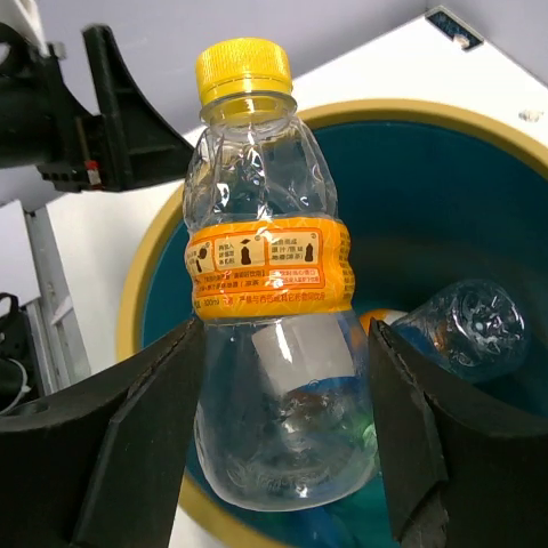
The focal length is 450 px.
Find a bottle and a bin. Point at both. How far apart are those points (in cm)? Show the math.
Bottle: at (284, 427), depth ~ 12.9 cm
Bin: at (451, 196), depth ~ 28.5 cm
Offset across the image ~ 13.8 cm
Depth offset = 28.5 - 12.9 = 15.6 cm
Straight-line distance = sqrt(offset across the image**2 + depth offset**2) = sqrt(13.8**2 + 15.6**2) = 20.8 cm
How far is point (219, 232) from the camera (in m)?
0.135
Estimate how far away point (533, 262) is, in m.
0.278
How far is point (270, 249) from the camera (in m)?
0.132
